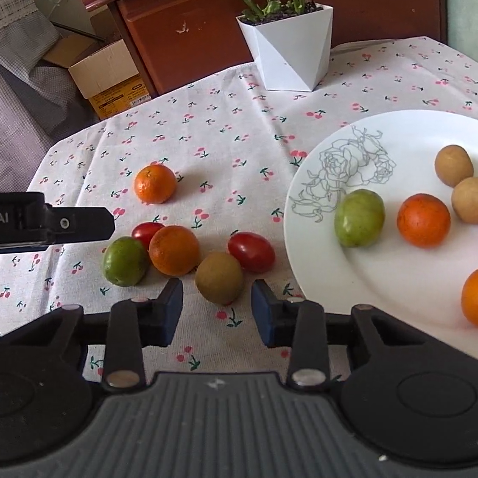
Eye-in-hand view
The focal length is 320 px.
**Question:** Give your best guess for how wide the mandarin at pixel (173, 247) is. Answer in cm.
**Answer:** 3.0 centimeters.

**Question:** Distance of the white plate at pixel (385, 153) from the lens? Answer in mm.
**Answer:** 203 millimeters.

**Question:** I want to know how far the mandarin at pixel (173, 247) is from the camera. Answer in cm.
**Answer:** 18.2 centimeters.

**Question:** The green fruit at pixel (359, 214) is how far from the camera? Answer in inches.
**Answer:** 6.0 inches.

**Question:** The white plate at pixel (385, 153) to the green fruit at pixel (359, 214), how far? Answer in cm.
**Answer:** 8.3 centimeters.

